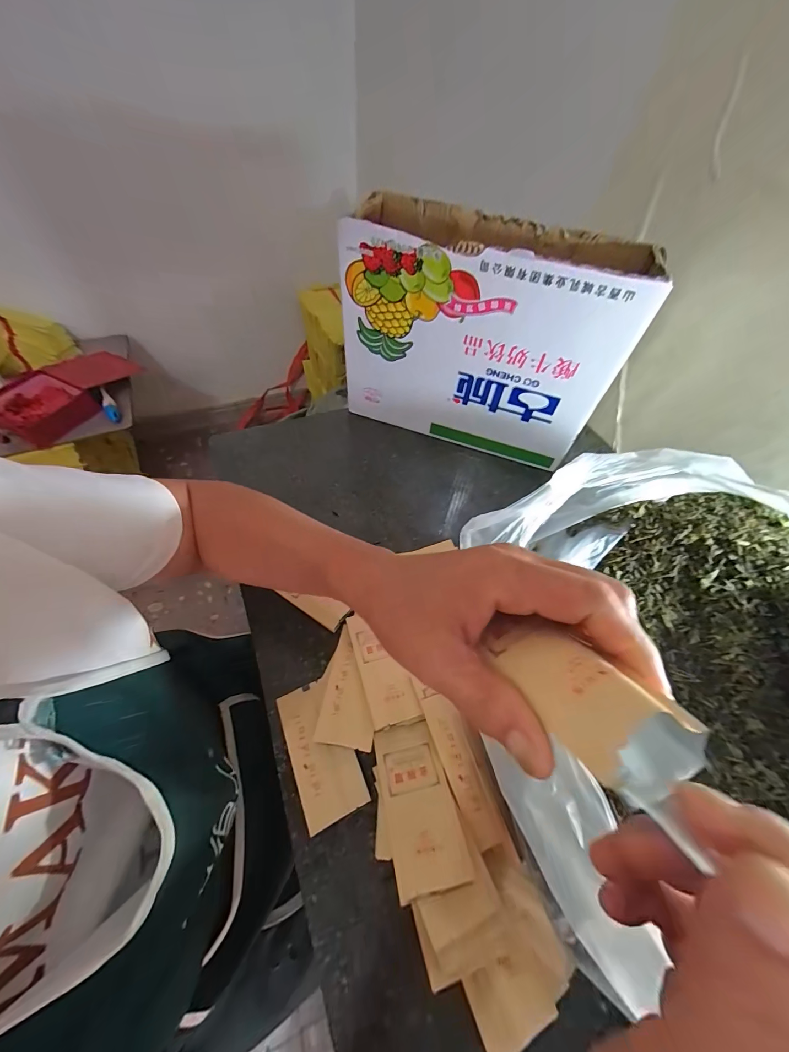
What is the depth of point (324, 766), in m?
0.302
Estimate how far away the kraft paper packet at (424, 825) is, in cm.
27.3
